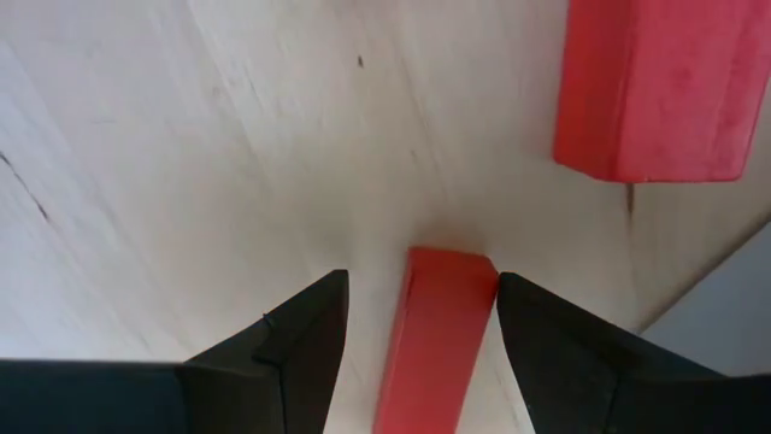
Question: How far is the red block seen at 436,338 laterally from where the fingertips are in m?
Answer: 0.004 m right

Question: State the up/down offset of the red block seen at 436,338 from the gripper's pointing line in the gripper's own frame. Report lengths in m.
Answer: 0.015 m down

